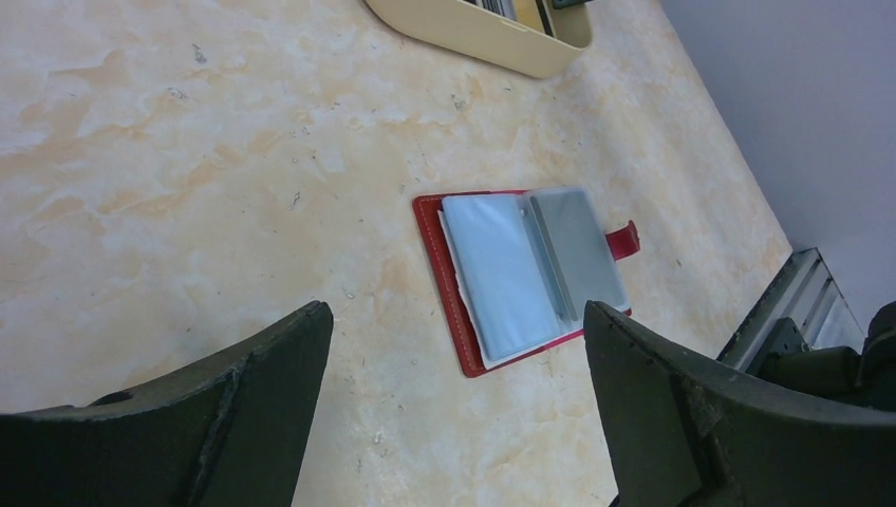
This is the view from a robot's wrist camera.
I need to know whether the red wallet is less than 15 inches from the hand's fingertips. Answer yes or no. Yes
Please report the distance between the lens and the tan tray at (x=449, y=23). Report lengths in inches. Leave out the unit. 11.3
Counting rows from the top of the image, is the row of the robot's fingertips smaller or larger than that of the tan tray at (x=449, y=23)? Larger
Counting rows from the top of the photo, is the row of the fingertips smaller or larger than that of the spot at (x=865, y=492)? Smaller
